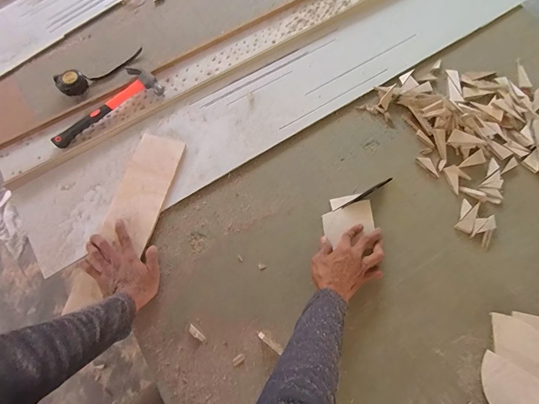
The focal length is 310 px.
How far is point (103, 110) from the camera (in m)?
0.714
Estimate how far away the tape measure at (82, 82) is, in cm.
77.3
